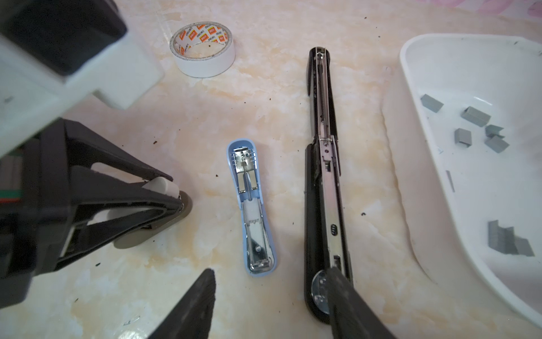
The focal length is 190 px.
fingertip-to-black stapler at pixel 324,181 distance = 3.9 inches
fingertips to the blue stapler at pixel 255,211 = 3.2 inches
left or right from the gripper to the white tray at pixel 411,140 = right
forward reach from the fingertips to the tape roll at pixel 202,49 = 11.4 inches
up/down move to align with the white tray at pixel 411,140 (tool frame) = up by 1.3 inches
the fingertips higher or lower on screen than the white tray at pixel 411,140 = lower
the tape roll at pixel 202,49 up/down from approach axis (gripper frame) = up by 4.4 inches
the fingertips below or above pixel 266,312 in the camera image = above
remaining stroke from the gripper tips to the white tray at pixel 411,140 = 3.8 inches
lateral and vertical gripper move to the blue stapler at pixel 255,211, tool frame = left by 0.4 inches, then down by 0.9 inches
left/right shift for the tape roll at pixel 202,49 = left by 4.1 inches
